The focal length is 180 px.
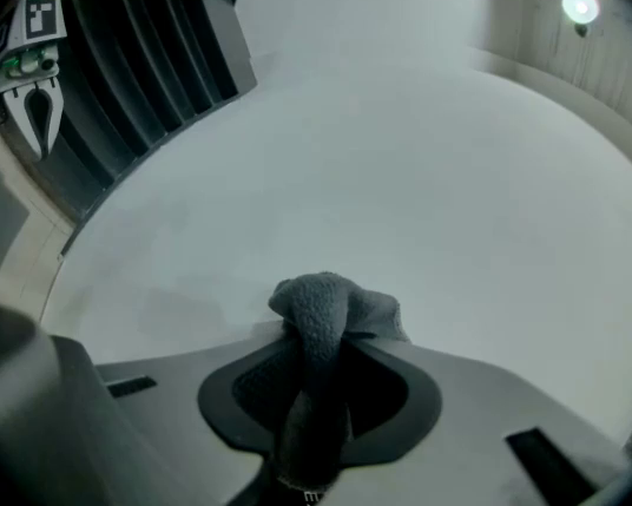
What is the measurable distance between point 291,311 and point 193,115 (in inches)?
62.80

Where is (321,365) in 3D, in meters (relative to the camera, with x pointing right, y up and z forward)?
(0.003, -0.062, 0.089)

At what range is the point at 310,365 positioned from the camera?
89 mm

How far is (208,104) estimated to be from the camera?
3.051 feet

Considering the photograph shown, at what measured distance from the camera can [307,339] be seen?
0.089 metres

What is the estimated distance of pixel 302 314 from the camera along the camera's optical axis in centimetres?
9.3

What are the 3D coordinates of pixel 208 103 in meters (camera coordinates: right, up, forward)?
(-0.807, 1.077, 0.923)

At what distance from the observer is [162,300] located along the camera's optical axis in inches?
6.65

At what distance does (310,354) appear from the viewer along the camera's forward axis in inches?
3.46

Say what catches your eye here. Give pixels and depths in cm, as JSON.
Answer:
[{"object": "grey cloth", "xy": [323, 304], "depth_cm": 9.4}]

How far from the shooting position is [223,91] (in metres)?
0.997

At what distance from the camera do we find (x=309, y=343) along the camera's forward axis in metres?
0.088
